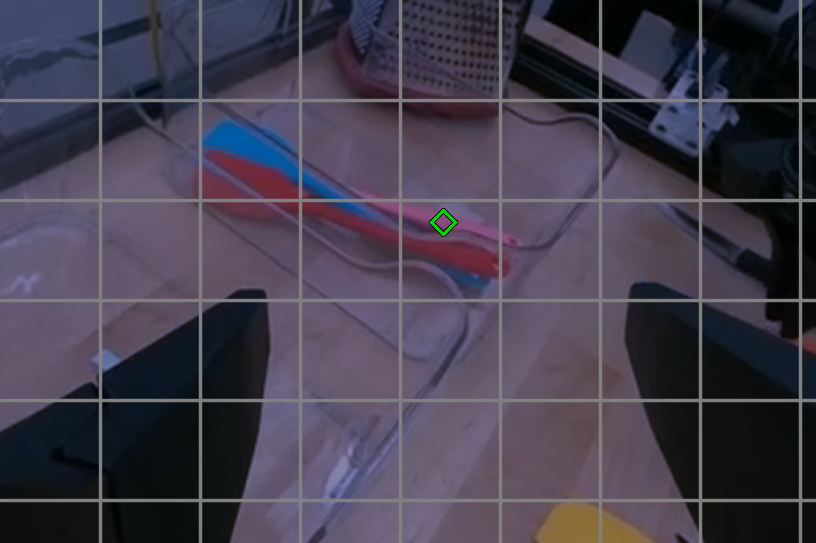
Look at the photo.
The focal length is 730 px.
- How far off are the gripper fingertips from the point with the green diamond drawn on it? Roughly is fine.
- Looks like 39 cm.
